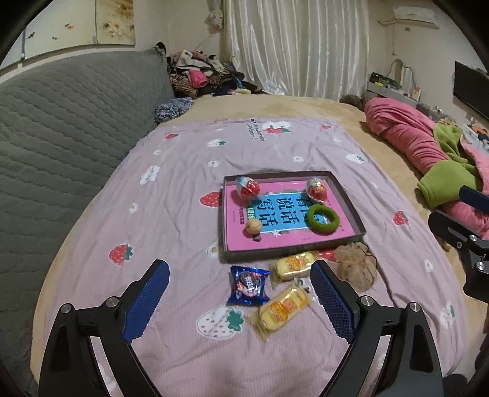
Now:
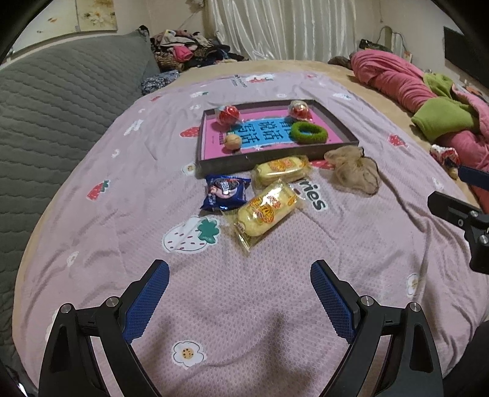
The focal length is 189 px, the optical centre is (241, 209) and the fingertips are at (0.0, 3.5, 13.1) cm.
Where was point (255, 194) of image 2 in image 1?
[273, 288]
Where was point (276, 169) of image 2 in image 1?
[292, 267]
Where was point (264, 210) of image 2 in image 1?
[281, 312]
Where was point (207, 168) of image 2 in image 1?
[231, 255]
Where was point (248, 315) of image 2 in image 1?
[264, 382]
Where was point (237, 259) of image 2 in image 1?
[257, 343]
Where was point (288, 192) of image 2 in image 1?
[300, 296]
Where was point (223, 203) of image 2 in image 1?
[247, 298]
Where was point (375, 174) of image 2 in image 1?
[373, 272]
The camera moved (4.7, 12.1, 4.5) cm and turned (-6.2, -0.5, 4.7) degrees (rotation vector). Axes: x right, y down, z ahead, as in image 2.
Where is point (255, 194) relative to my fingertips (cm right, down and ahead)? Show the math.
In image 1: (273, 288)
Lens distortion: too large to triangulate
Depth by eye ≈ 27.7 cm
Right of the camera = (x − centre x) × depth ÷ focal length = (255 − 241) × 27.7 ÷ 189 = 2.1 cm
Down from the camera = (y − centre y) × depth ÷ focal length = (194 − 209) × 27.7 ÷ 189 = -2.2 cm
From the fingertips = (right, down, depth) − fingertips = (2.1, -2.2, 27.7) − (0.0, 3.5, 13.1) = (2.1, -5.7, 14.6) cm
Would the fingertips close on that exact spot? no
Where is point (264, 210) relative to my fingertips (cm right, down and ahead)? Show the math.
In image 1: (281, 312)
Lens distortion: too large to triangulate
Depth by eye ≈ 21.8 cm
Right of the camera = (x − centre x) × depth ÷ focal length = (264 − 241) × 21.8 ÷ 189 = 2.7 cm
Down from the camera = (y − centre y) × depth ÷ focal length = (210 − 209) × 21.8 ÷ 189 = 0.1 cm
From the fingertips = (right, down, depth) − fingertips = (2.7, 0.1, 21.8) − (0.0, 3.5, 13.1) = (2.7, -3.4, 8.7) cm
Would the fingertips close on that exact spot? no
